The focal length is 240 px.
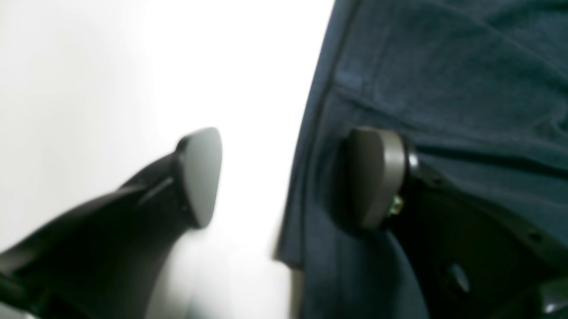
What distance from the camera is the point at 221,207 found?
118 millimetres

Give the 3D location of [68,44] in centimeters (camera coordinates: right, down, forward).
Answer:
(-11.8, -6.2, 12.6)

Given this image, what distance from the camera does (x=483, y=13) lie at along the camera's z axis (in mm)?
126

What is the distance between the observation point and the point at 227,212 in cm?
11.8

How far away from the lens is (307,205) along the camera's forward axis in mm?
117

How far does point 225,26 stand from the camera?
0.417 ft

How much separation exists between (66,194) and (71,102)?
47mm

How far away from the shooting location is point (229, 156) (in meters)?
0.12

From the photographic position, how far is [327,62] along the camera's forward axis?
124 millimetres

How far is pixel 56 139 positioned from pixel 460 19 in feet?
0.71

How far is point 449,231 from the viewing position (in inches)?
2.57

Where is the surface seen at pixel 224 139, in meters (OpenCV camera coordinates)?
(-0.032, -0.011, 0.121)

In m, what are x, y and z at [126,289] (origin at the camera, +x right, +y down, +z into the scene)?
(-0.044, 0.034, 0.064)

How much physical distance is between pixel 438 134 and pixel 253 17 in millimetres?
114

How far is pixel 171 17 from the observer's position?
128 mm

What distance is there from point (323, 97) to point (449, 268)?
0.09 m

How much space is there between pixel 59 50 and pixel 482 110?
224 millimetres
